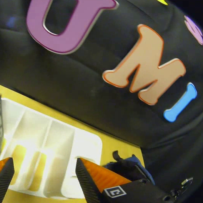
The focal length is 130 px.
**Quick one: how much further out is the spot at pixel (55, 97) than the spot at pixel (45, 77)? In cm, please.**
around 7.7 centimeters

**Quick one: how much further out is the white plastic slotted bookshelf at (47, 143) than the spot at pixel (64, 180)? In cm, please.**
around 10.8 centimeters

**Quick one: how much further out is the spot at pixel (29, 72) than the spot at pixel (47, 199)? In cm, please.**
around 13.4 centimeters

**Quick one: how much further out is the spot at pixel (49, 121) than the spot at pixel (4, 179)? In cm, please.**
around 23.6 centimeters

